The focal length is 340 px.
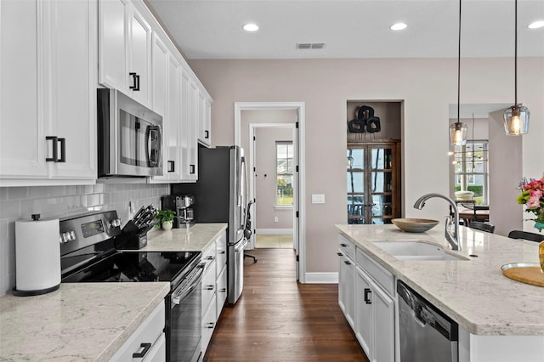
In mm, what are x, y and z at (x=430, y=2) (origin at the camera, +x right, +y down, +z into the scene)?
(1447, -1633, 3125)

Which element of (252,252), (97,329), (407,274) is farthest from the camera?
(252,252)

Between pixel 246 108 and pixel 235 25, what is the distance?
122cm

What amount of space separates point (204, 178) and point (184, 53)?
1.79m

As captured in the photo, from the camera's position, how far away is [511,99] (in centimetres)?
455

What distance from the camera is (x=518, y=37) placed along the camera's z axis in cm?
386

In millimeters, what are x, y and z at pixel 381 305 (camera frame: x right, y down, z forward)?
(641, 730, 2008)

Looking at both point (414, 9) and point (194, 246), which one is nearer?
point (194, 246)

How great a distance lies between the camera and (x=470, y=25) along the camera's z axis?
3617mm

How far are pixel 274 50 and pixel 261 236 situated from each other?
15.1 feet

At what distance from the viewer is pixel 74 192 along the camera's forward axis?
1.85 meters

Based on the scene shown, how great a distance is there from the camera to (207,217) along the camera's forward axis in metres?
3.57

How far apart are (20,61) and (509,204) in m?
5.91

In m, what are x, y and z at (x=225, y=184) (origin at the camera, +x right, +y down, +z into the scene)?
(-0.48, 0.04, 3.57)

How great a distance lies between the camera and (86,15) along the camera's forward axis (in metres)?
1.48

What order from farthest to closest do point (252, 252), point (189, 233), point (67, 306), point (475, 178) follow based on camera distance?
point (475, 178) > point (252, 252) > point (189, 233) > point (67, 306)

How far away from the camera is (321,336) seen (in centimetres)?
288

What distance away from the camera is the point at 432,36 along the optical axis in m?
3.88

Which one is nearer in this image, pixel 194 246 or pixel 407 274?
pixel 407 274

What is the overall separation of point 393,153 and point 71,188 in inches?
181

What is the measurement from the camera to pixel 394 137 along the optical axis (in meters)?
5.34

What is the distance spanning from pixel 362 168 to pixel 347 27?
92.4 inches

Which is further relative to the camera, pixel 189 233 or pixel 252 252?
pixel 252 252
